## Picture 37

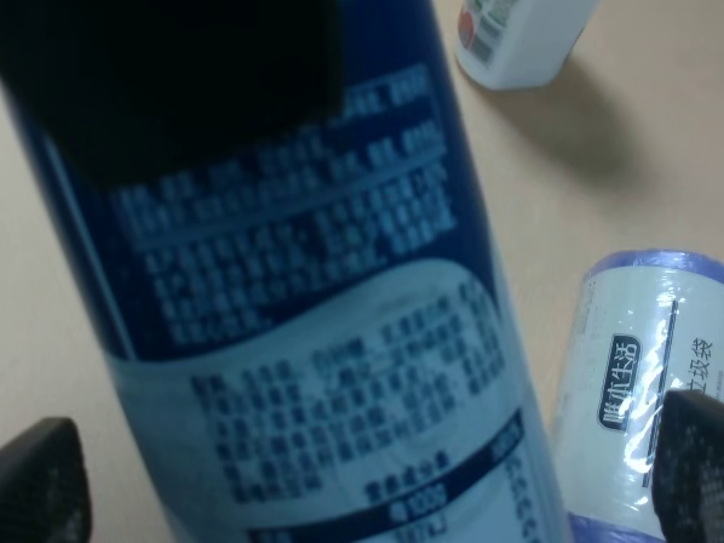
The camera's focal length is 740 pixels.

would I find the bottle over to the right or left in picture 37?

right

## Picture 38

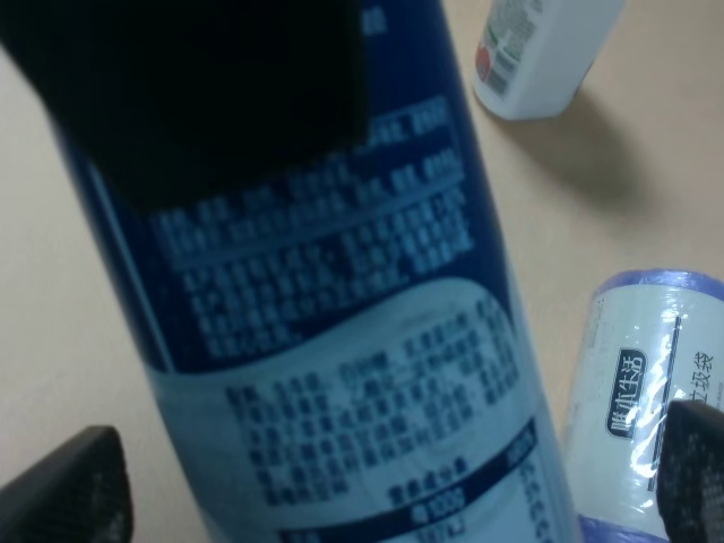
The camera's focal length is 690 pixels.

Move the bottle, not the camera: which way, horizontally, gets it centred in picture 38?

left

